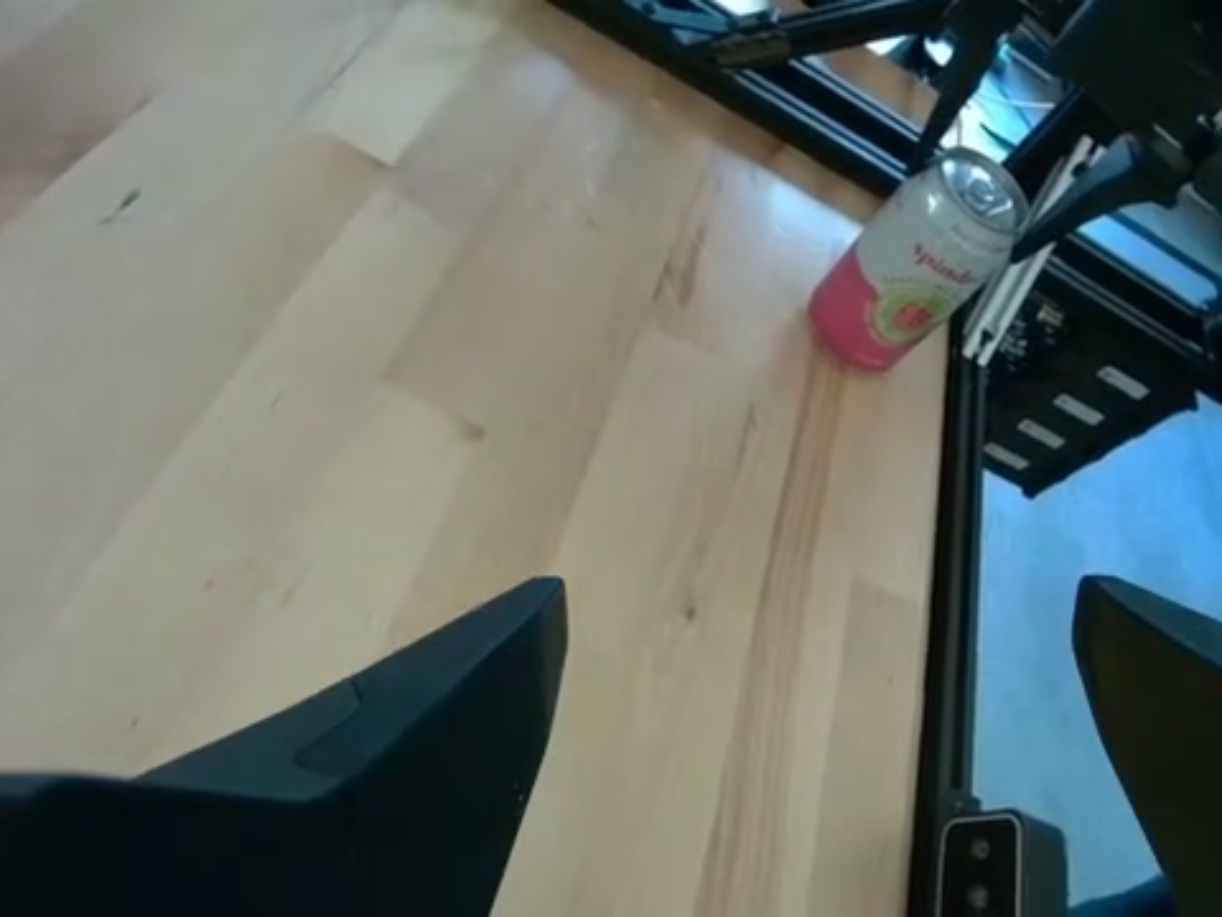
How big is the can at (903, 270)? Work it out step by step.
Actual span ~ 12.8 cm
Endpoints: (826, 342), (1006, 176)
Span in pixels = sqrt((1006 - 826)**2 + (342 - 176)**2) = 245 px
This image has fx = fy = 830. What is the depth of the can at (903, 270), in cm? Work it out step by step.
Distance from the camera = focal length * actual span / span in pixels = 830 * 12.8 / 245 = 43.4 cm
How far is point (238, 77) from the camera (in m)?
0.384
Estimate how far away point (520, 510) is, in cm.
34.9
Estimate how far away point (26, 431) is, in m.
0.279
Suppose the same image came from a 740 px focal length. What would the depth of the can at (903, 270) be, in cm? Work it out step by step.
Distance from the camera = focal length * actual span / span in pixels = 740 * 12.8 / 245 = 38.7 cm
